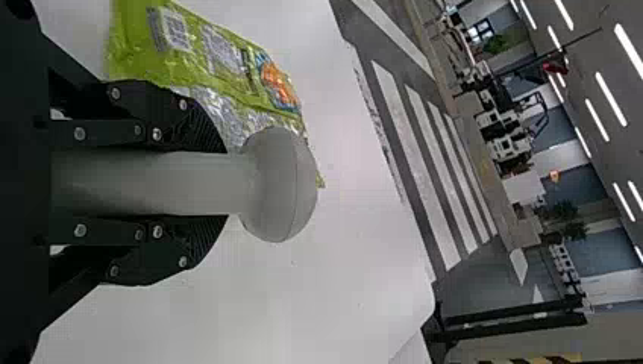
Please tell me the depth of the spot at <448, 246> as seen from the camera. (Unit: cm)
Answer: 322.1 cm.
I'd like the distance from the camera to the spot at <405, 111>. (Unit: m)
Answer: 3.813 m.
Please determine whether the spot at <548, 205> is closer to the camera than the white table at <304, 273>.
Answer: No.
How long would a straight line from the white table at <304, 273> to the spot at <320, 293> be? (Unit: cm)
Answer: 3.2 cm.
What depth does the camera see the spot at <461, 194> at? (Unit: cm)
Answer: 451.1 cm.
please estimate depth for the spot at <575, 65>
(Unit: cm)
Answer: 816.9 cm.
